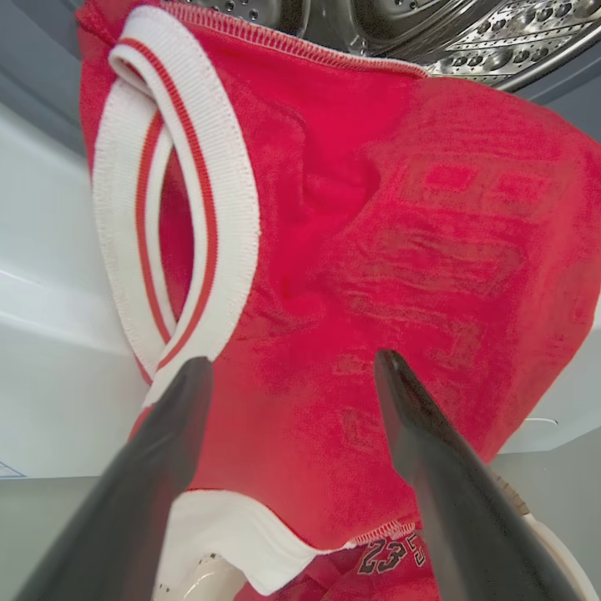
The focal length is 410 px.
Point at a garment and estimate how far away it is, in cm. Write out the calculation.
Pixel: (377, 211)
Endpoints: (115, 298), (600, 284)
Apparent span = sqrt((600 - 115)**2 + (298 - 284)**2) = 485 px
Real span ~ 18.1 cm
Distance = focal length * real span / apparent span = 410 * 18.1 / 485 = 15.3 cm
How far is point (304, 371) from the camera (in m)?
0.164
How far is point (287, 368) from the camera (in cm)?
16.3
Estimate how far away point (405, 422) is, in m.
0.080
